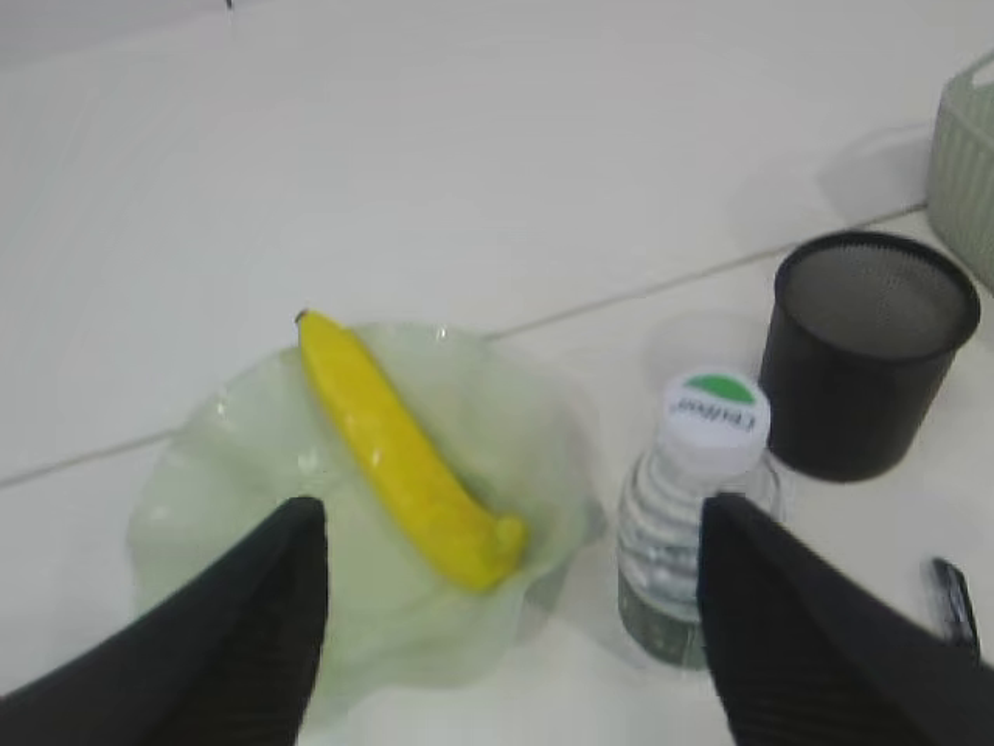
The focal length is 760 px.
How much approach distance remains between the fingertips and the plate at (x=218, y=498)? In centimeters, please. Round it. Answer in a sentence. Along the gripper's pointing direction, the plate at (x=218, y=498) lies ahead of the fingertips by 24 cm.
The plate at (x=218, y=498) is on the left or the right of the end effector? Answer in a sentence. In this image, the plate at (x=218, y=498) sits on the gripper's left.
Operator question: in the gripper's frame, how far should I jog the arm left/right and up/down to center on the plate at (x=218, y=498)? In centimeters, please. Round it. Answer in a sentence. The in-plane displacement from the gripper axis to the plate at (x=218, y=498) amounts to 15 cm to the left and 14 cm down.
